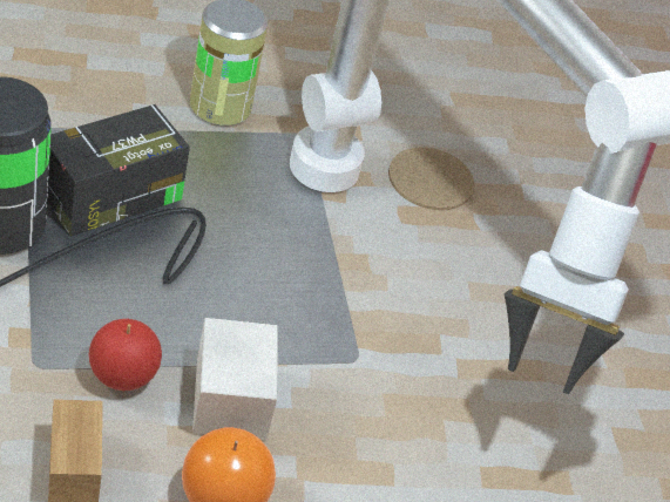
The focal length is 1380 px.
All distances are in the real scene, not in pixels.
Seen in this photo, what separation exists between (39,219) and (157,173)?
0.399 ft

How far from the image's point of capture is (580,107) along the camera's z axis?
1.577m

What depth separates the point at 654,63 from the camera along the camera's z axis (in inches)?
65.49

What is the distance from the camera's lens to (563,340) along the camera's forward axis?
1.318 m

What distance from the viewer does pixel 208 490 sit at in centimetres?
106.5

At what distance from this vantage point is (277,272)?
1.308m

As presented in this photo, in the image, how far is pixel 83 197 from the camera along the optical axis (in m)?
1.262

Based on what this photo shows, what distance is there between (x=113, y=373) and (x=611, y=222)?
0.425m

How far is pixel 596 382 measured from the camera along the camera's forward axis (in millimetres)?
1288

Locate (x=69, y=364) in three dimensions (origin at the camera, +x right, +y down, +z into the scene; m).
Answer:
(-0.229, 0.098, 1.187)

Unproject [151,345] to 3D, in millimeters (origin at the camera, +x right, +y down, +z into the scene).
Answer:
(-154, 79, 1154)

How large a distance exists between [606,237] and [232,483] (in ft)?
1.125

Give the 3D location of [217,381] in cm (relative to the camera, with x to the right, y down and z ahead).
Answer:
(-9.6, 10.7, 112.9)

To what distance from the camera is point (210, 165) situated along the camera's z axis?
4.570 feet

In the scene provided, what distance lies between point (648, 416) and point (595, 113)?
0.349 m

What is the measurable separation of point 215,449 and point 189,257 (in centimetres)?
26.8

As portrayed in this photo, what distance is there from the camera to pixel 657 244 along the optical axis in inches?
56.63

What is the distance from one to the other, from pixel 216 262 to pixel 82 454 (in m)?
0.283
